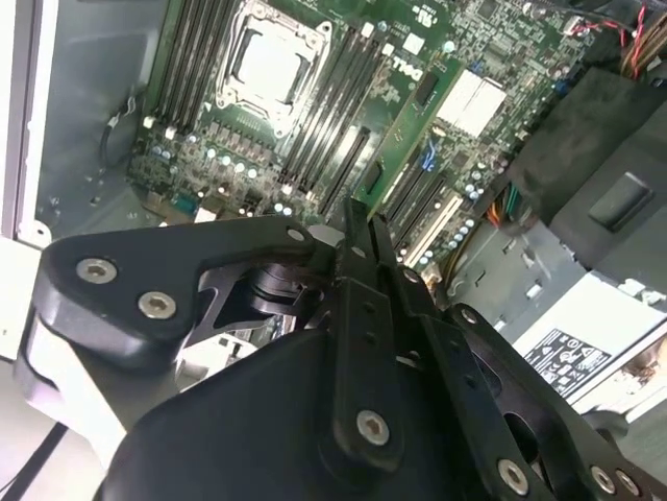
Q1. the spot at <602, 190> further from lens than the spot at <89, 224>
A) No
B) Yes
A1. A) No

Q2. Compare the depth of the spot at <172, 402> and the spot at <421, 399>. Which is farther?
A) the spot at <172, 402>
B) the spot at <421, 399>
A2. B) the spot at <421, 399>

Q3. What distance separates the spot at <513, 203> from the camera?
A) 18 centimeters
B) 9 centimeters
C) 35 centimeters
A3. C) 35 centimeters

